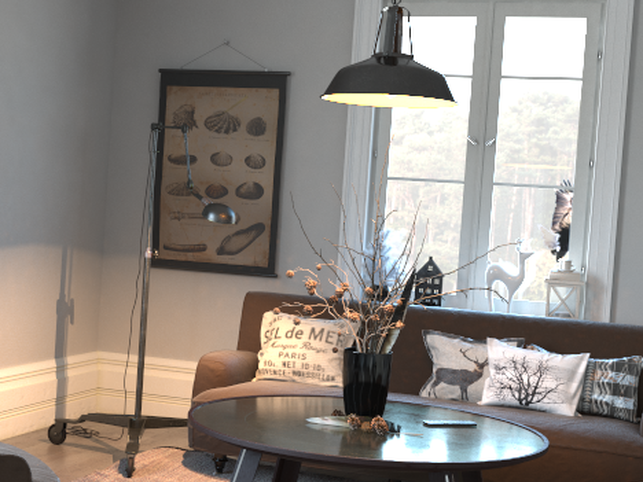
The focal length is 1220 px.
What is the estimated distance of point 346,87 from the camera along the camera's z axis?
4.25 meters

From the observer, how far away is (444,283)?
653 centimetres

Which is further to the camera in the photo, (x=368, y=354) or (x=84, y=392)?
(x=84, y=392)

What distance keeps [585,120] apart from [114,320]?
2867 millimetres

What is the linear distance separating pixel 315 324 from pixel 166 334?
137 centimetres

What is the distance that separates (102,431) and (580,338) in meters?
2.55

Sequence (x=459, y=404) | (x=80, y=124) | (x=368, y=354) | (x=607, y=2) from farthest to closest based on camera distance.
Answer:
(x=80, y=124) → (x=607, y=2) → (x=459, y=404) → (x=368, y=354)

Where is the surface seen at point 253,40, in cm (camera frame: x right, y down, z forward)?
(-38, -112, 680)

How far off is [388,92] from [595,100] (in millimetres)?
2453

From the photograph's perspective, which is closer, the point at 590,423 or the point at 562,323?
the point at 590,423

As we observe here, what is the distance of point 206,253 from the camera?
22.5ft

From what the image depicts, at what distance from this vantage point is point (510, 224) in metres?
6.43

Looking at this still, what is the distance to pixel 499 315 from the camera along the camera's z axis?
5847 millimetres

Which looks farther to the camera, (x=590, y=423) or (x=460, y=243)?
(x=460, y=243)

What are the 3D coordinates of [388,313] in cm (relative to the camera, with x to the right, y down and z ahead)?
(23, 26, 435)

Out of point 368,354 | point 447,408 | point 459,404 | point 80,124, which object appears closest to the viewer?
point 368,354

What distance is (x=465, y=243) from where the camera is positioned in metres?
6.50

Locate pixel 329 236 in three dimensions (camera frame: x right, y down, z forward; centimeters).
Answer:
(4, -2, 667)

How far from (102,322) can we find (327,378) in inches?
73.1

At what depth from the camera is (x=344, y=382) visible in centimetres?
443

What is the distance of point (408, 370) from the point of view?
19.3ft

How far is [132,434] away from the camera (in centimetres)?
564

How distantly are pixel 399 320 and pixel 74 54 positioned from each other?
9.91 feet
